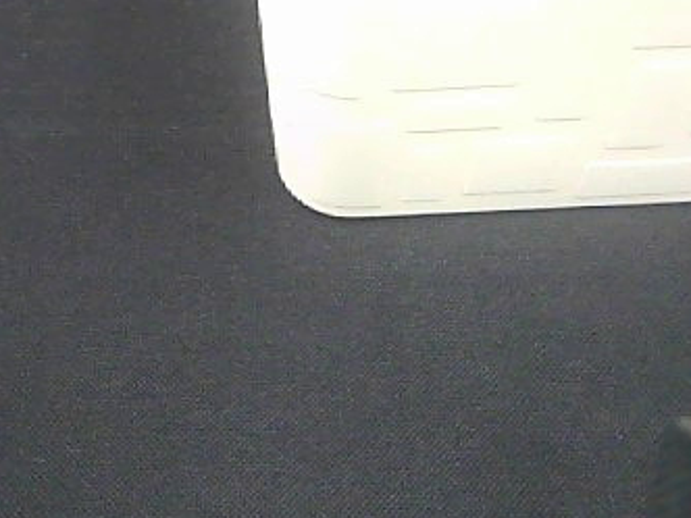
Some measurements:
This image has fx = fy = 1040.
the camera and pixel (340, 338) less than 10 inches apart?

No

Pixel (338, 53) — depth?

About 14.2 inches

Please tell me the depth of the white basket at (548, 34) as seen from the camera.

About 14.2 inches

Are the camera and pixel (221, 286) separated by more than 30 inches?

No

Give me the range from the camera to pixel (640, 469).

About 15.1 inches

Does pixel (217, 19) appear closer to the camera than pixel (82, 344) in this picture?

No

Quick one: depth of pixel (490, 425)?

About 15.4 inches

